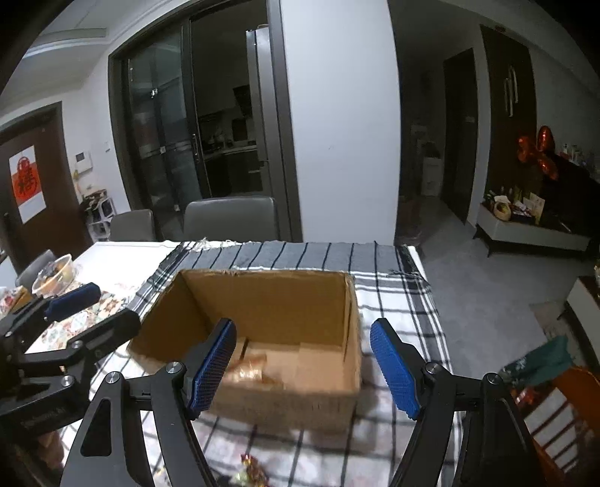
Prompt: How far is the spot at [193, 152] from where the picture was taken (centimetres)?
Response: About 139.2 cm

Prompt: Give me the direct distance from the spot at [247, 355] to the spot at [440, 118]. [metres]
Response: About 3.599 m

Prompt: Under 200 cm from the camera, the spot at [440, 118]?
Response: Nope

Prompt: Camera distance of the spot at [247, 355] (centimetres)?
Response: About 33.5 cm

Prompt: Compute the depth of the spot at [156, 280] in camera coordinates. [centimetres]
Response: About 54.3 cm

